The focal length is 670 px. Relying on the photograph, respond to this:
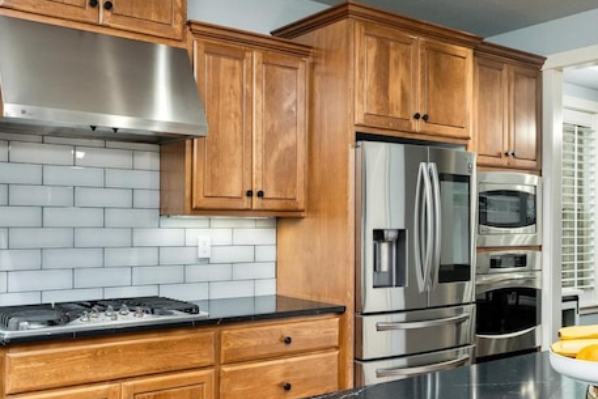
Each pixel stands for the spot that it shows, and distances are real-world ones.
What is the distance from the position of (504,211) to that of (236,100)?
1888 mm

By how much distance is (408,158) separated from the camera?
3.52 m

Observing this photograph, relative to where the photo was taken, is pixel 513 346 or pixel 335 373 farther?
pixel 513 346

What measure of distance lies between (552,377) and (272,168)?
6.29 ft

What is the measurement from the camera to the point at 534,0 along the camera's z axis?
4097mm

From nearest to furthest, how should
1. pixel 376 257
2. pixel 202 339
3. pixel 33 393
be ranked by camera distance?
pixel 33 393 → pixel 202 339 → pixel 376 257

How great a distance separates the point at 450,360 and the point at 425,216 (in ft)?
2.68

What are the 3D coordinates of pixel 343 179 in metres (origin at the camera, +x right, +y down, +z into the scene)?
(0.23, -0.10, 3.44)

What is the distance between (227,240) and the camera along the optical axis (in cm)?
373

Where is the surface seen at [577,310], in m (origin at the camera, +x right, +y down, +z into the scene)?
(2.08, 0.83, 5.02)

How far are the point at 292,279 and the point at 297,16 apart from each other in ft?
5.20

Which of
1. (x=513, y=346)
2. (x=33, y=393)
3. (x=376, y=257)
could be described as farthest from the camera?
(x=513, y=346)

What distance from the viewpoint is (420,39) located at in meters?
3.74

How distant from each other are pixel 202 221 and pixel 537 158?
233 centimetres

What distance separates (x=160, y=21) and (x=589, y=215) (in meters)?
4.47

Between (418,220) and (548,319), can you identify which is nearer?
(418,220)

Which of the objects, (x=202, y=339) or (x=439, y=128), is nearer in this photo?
(x=202, y=339)

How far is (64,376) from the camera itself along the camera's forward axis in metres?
2.55

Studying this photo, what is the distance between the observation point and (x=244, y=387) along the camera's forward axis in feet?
10.0

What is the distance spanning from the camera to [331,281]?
349cm

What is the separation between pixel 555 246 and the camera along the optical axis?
4.49 metres

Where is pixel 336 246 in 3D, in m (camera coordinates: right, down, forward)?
(0.20, 0.24, 3.46)

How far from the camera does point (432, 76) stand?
380cm
